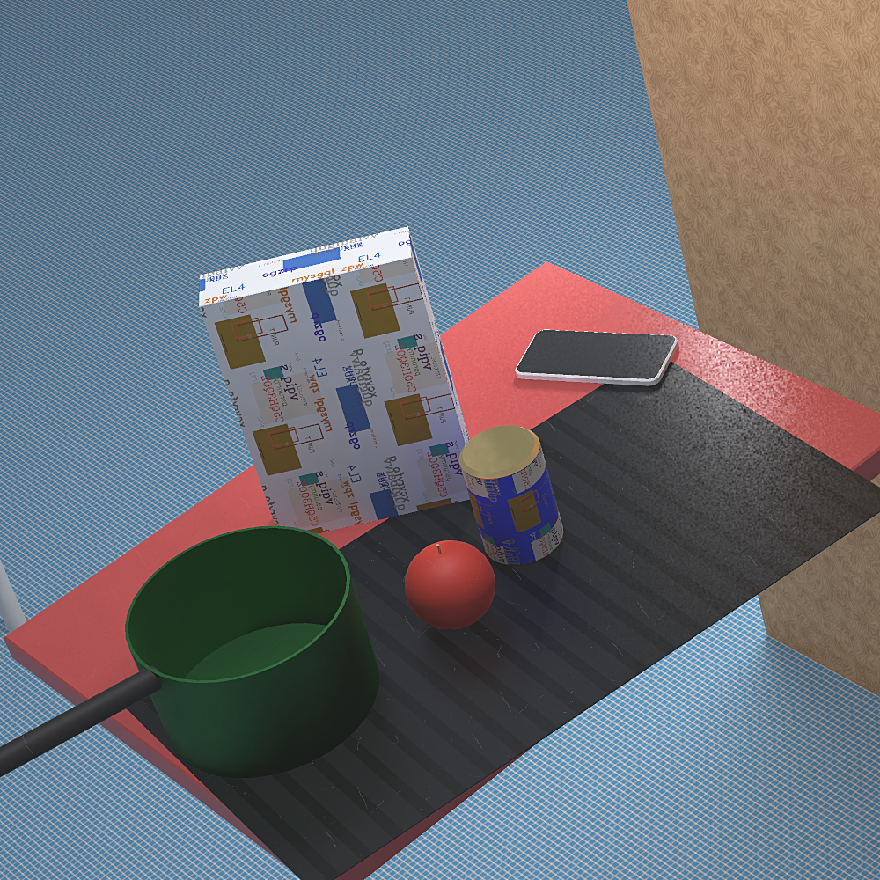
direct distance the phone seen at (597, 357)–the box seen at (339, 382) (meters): 0.32
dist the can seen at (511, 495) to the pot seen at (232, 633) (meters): 0.29
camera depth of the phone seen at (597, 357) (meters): 2.74
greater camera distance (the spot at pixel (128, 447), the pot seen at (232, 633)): spot at pixel (128, 447)
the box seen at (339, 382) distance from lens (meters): 2.53
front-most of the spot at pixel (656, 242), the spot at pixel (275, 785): spot at pixel (275, 785)
